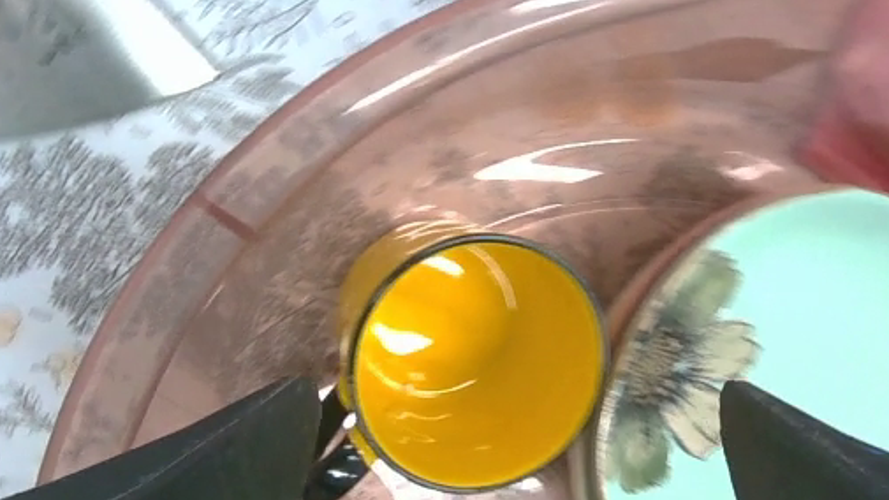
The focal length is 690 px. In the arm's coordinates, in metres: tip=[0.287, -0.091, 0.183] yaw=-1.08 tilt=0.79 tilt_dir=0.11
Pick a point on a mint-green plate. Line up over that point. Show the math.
Mint-green plate: at (831, 298)
Going straight down, the gripper lands at: (396, 302)
Error right in the picture ≈ 0.171 m
Error up in the picture ≈ 0.003 m
Picture right, in the arm's axes = (cos(yaw), sin(yaw)) = (cos(-1.08), sin(-1.08)) = (0.471, -0.882)
Picture up, in the arm's axes = (-sin(yaw), cos(yaw)) = (0.882, 0.471)
Move = error right · picture right + error up · picture up = 0.171 · (0.471, -0.882) + 0.003 · (0.882, 0.471) = (0.083, -0.149) m
New position = tip + move = (0.287, -0.091) + (0.083, -0.149) = (0.370, -0.240) m
Distance to move = √(0.083² + (-0.149)²) = 0.171 m
Lined up before the move (within 0.02 m)? 0.171 ≥ 0.02, so no
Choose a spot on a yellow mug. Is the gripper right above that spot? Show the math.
Yellow mug: at (472, 333)
Going straight down, the gripper lands at: (396, 302)
Error right in the picture ≈ 0.032 m
Error up in the picture ≈ -0.015 m
Picture right, in the arm's axes = (cos(yaw), sin(yaw)) = (cos(-1.08), sin(-1.08)) = (0.471, -0.882)
Picture up, in the arm's axes = (-sin(yaw), cos(yaw)) = (0.882, 0.471)
Move = error right · picture right + error up · picture up = 0.032 · (0.471, -0.882) + (-0.015) · (0.882, 0.471) = (0.002, -0.035) m
New position = tip + move = (0.287, -0.091) + (0.002, -0.035) = (0.289, -0.126) m
Distance to move = √(0.002² + (-0.035)²) = 0.035 m
Lined up (within 0.02 m)? 0.035 ≥ 0.02, so no
